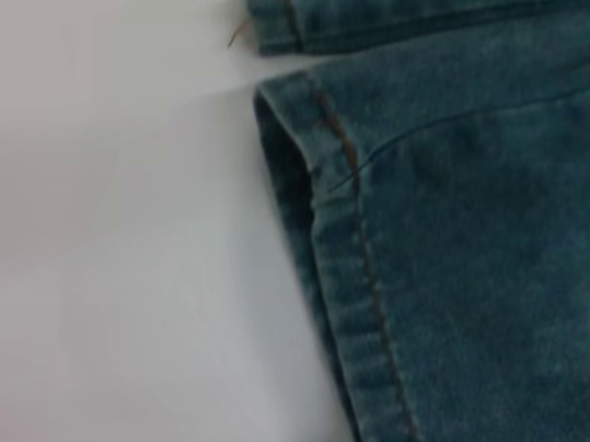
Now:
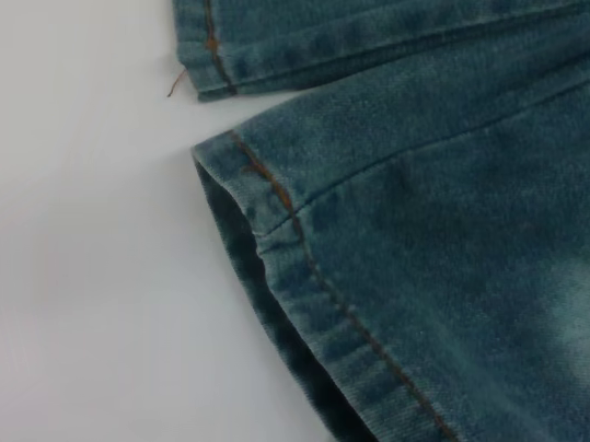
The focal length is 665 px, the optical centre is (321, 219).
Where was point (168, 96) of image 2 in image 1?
[227, 46]
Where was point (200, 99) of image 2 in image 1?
[262, 52]
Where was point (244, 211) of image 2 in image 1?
[311, 169]
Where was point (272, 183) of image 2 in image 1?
[342, 142]
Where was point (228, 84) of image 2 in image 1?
[296, 39]
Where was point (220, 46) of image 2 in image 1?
out of view
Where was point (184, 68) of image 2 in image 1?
[249, 17]
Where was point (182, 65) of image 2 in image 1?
[248, 12]
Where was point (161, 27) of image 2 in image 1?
out of view
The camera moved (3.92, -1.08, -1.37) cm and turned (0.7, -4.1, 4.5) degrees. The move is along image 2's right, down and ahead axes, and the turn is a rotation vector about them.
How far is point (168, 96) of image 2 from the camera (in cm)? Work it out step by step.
Match in image 1: (227, 46)
Lens distortion: small
Without the rotation = (227, 46) rotated by (-0.7, 4.1, -4.5) degrees = (263, 62)
Disparity in x = 263 - 168 = 95 px
Pixels from centre = 263 - 321 = -58 px
Depth = (focal length · move right - pixels from centre · move ahead) / disparity = (665 · 3.92 - (-58) · (-1.37)) / 95 = (2606.8 - 79.46) / 95 = 2527.34 / 95 = 26.6 cm
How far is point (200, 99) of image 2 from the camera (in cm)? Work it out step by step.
Match in image 1: (262, 52)
Lens distortion: small
Without the rotation = (262, 52) rotated by (-0.7, 4.1, -4.5) degrees = (297, 65)
Disparity in x = 297 - 200 = 97 px
Pixels from centre = 297 - 321 = -24 px
Depth = (focal length · move right - pixels from centre · move ahead) / disparity = (665 · 3.92 - (-24) · (-1.37)) / 97 = (2606.8 - 32.88) / 97 = 2573.92 / 97 = 26.5 cm
